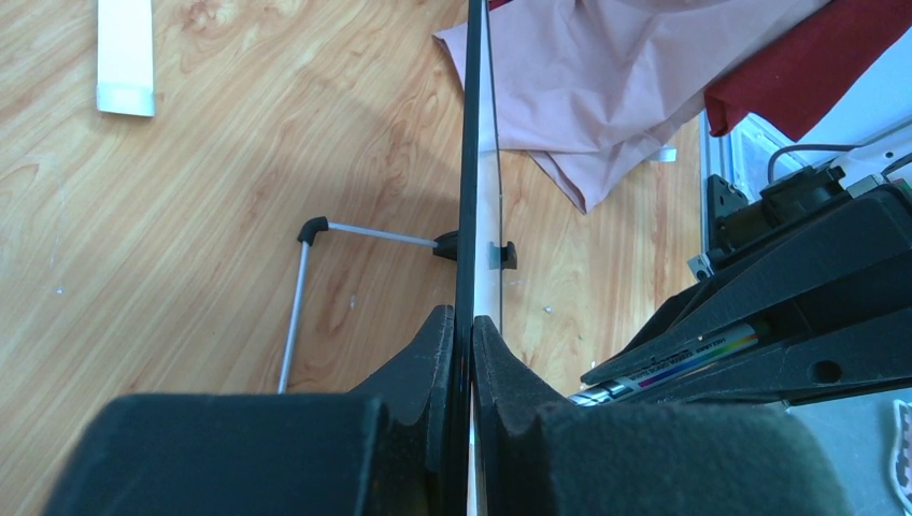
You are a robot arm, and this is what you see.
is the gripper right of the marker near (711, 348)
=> Nope.
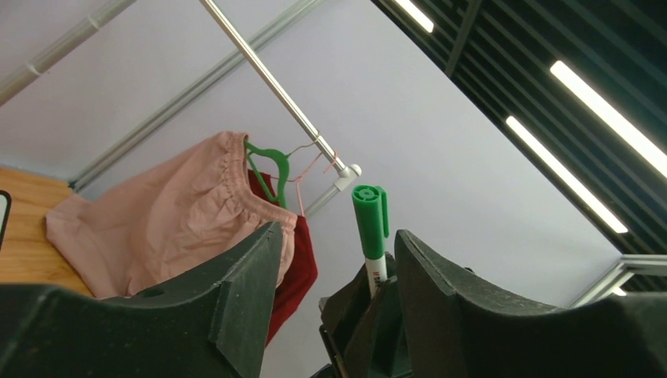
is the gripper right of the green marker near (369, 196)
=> Nope.
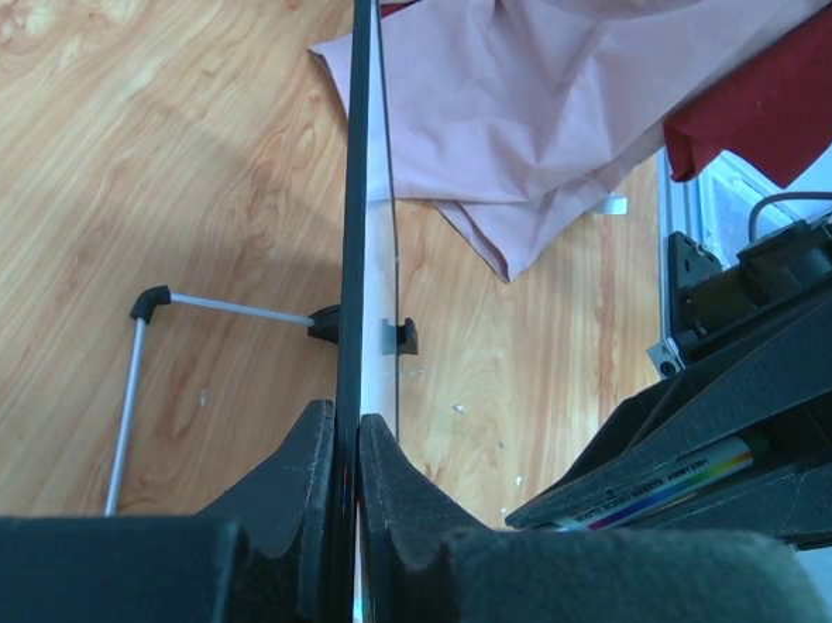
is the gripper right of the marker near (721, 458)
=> Nope.
